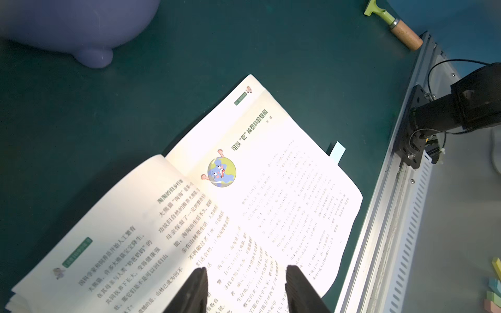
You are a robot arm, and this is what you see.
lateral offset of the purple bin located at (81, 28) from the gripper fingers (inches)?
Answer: About 5.3 inches left.
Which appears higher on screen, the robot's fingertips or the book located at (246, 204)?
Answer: In the 2D image, the book located at (246, 204) appears higher than the robot's fingertips.
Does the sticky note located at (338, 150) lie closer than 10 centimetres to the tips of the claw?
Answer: Nope.
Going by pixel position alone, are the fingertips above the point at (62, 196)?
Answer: Nope.
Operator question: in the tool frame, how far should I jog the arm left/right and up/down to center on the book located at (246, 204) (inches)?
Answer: You'd move 0.1 inches left and 2.0 inches down.
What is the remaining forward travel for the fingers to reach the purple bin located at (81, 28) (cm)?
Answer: 11.0 centimetres along the approach axis.
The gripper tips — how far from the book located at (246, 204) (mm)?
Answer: I'd put it at 115 millimetres.
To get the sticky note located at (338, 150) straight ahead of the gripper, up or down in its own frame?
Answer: Go down.
